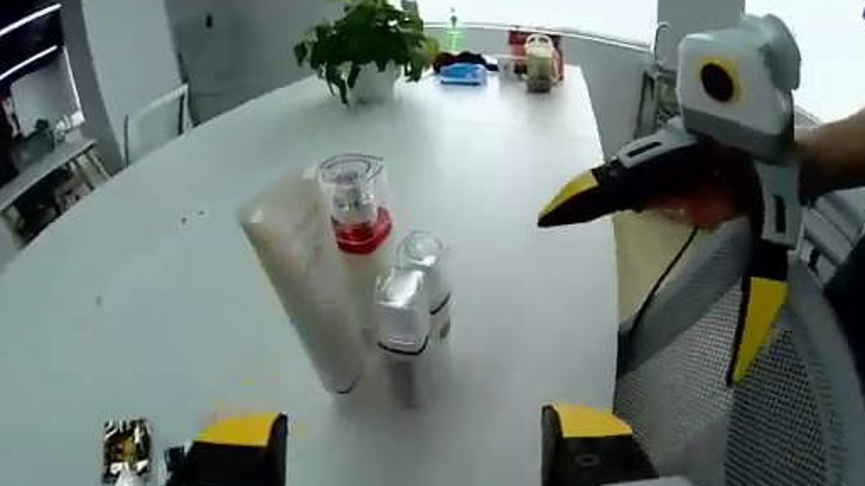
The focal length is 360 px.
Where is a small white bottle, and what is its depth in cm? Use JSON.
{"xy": [402, 307], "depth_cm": 18.1}
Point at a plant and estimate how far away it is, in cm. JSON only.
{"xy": [380, 34], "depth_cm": 77.4}
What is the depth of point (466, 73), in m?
1.063
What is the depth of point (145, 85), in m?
2.053
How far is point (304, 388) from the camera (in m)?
0.273
